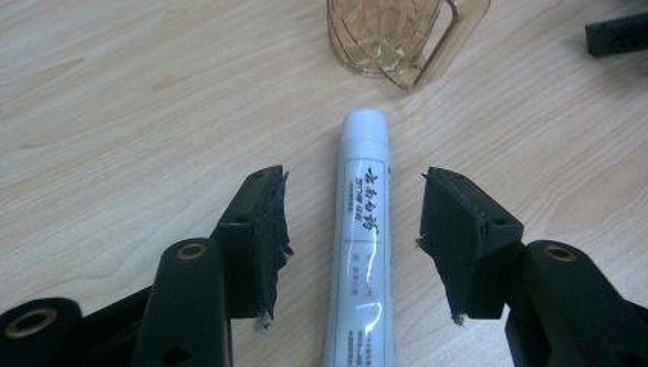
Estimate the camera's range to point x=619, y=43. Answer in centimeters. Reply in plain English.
Somewhere near 22.8 centimetres.

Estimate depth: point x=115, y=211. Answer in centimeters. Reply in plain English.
Point x=115, y=211 sits about 20.2 centimetres away.

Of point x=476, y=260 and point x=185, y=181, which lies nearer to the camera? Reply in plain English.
Should be point x=476, y=260.

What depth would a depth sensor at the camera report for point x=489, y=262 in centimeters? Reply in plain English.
About 7.5 centimetres.

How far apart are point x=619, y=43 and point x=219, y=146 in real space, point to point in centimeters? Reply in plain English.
They're about 28.3 centimetres apart.

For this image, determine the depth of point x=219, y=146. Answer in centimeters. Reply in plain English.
Maybe 21.8 centimetres.

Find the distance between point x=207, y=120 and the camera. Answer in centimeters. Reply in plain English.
Roughly 22.5 centimetres from the viewpoint.

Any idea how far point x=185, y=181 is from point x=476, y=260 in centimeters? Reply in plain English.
Roughly 18.2 centimetres.

